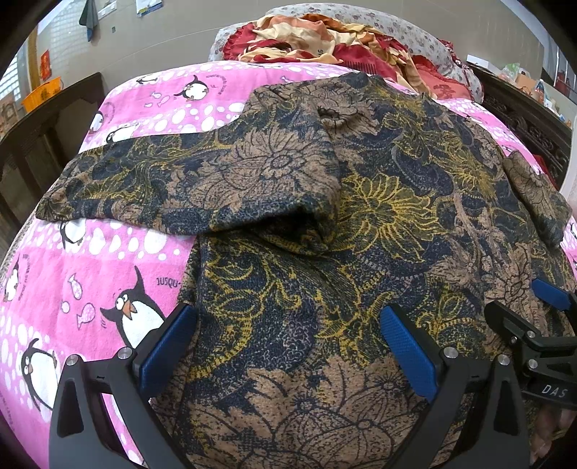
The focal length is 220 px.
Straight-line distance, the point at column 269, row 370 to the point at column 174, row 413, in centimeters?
5.2 cm
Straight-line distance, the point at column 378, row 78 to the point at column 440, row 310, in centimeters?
30.3 cm
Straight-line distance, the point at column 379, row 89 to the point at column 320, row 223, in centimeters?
24.7 cm
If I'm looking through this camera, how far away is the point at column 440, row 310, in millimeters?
102 mm
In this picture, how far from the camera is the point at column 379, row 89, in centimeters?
22.4 cm
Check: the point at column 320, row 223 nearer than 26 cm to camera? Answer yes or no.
Yes
